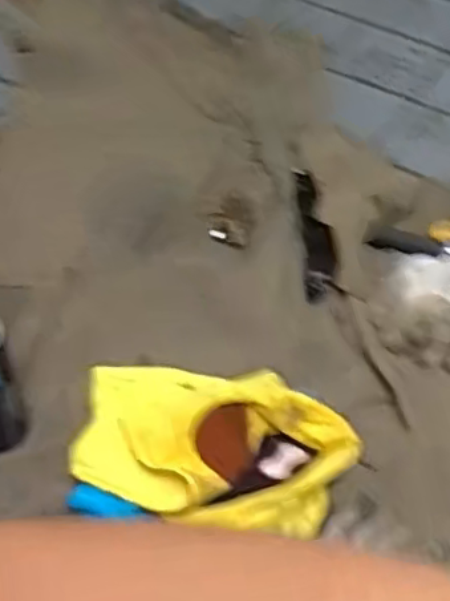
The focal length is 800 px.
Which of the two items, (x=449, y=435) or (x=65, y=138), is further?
(x=65, y=138)

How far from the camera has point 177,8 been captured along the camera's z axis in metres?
1.170

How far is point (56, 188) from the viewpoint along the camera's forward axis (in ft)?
3.099

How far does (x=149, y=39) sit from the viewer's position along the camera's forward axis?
1.087 meters

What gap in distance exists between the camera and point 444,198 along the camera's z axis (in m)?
0.945

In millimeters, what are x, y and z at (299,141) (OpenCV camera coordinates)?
(93, -195, 978)

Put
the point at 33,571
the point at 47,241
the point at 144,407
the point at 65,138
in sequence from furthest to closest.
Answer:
the point at 65,138 > the point at 47,241 > the point at 144,407 > the point at 33,571

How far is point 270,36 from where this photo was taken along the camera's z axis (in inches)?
44.55

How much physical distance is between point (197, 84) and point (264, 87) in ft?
0.307

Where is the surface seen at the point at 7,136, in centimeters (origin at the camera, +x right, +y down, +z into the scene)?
(-26.4, -20.0, 98.6)

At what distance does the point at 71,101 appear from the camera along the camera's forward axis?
103.7cm

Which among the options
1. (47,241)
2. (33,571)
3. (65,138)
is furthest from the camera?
(65,138)

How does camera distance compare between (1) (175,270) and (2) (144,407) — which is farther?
(1) (175,270)

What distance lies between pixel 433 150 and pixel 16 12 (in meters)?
0.618

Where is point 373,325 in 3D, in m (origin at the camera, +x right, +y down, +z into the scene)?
(0.160, 0.026, 0.843)

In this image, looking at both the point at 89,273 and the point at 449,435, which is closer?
the point at 449,435

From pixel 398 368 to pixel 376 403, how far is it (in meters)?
0.054

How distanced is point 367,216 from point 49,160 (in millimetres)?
383

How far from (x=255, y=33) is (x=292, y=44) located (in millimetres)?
60

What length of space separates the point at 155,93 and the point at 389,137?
0.325 m

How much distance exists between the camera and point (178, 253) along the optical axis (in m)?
0.895

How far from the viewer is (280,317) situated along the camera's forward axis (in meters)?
0.760

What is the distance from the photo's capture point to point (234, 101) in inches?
40.67
